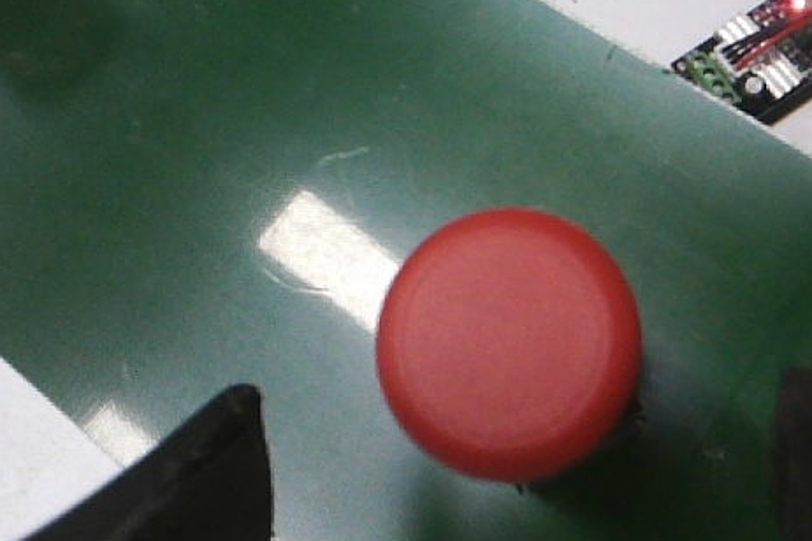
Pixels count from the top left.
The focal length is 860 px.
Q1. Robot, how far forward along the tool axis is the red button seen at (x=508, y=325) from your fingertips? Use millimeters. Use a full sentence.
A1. Moving straight along its axis, the tool tip reaches the level of the red button seen at (x=508, y=325) after 12 mm.

